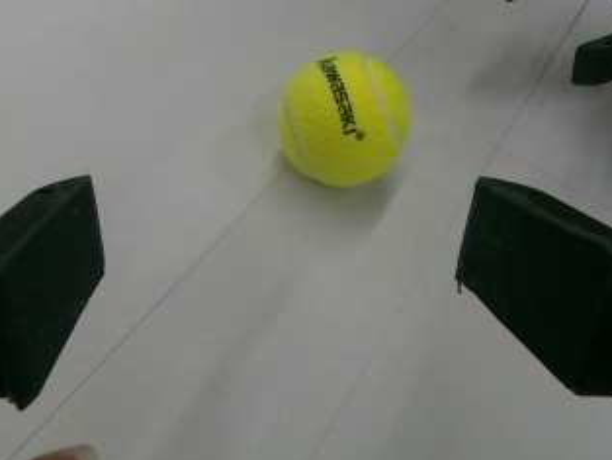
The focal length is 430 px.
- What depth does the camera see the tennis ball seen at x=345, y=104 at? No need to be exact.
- The depth of the tennis ball seen at x=345, y=104 is 19cm.
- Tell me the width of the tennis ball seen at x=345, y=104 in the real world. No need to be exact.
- Edge to edge, the tennis ball seen at x=345, y=104 spans 6cm.
